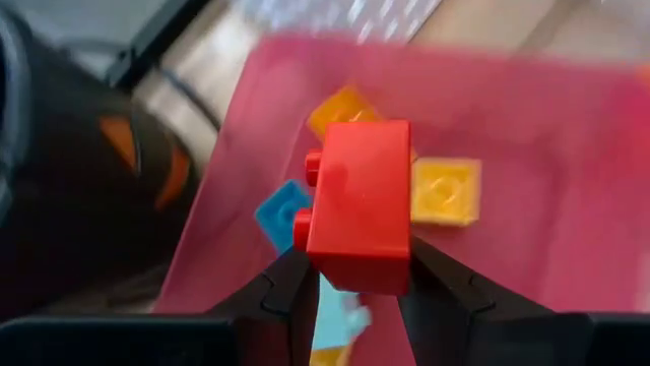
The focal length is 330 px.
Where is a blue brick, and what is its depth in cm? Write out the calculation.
Position in the image: (276, 211)
Edge pixels: (265, 234), (309, 196)
Apparent span = sqrt((309 - 265)^2 + (234 - 196)^2) = 58 px
Real span: about 3.5 cm
Distance = focal length * real span / apparent span = 330 * 3.5 / 58 = 19.9 cm
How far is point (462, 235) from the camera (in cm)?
18.9
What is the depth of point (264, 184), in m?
0.221
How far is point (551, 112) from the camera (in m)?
0.162
